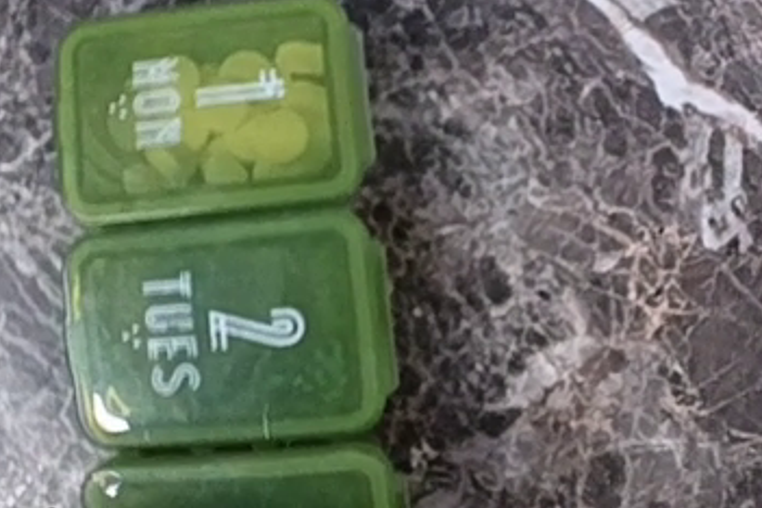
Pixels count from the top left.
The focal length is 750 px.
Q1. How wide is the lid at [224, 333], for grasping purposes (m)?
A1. It's about 0.028 m across.

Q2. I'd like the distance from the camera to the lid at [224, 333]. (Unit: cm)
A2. Close to 9.0 cm.

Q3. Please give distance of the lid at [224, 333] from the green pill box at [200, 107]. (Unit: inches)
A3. Around 1.1 in, point to point.

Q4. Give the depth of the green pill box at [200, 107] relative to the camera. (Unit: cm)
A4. Somewhere near 9.3 cm.

